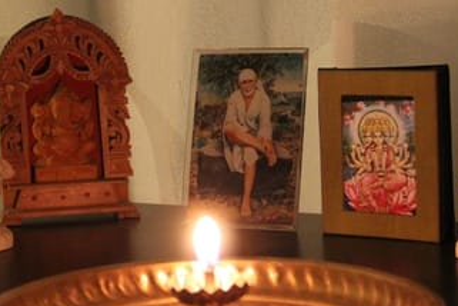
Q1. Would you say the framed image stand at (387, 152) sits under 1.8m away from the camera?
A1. Yes

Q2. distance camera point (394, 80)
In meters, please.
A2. About 1.298m from the camera.

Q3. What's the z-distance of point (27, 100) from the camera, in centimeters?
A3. The depth is 142.6cm.

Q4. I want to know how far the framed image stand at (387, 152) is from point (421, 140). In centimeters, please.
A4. Estimated: 2.7cm.

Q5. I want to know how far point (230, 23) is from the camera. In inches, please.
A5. I'd estimate 60.1in.

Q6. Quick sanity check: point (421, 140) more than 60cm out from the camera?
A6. Yes

